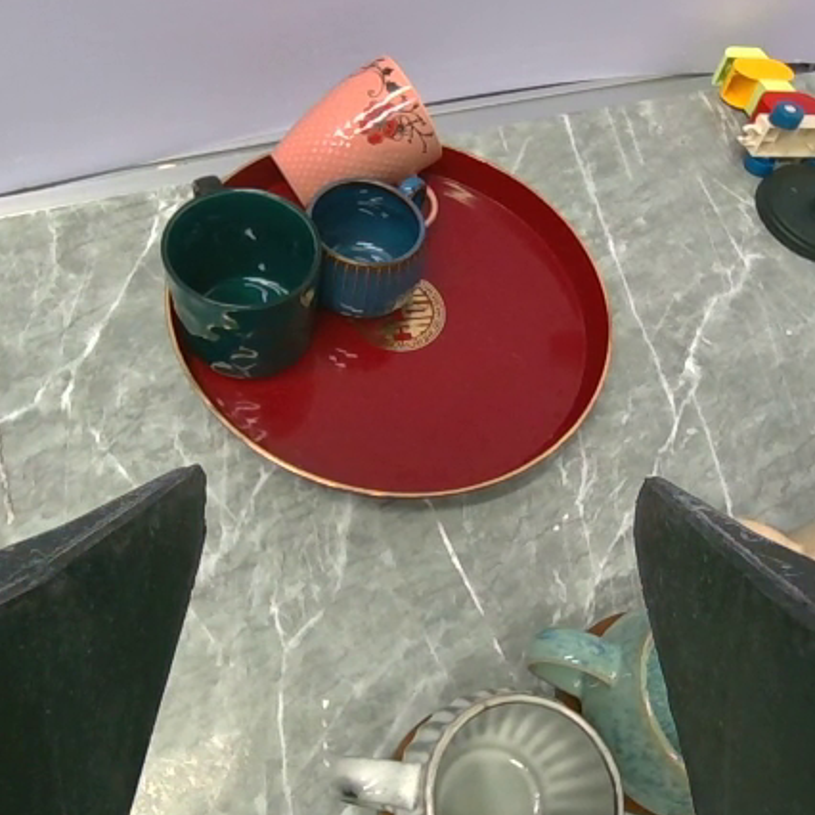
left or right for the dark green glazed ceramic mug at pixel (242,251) Left.
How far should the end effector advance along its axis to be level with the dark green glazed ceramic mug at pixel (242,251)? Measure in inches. 11.5 inches.
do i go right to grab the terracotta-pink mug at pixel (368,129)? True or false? False.
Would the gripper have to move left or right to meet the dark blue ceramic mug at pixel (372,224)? Left.
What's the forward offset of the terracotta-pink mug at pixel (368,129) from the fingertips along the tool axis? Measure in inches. 14.8 inches.
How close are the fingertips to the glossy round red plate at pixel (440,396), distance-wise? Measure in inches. 13.8 inches.
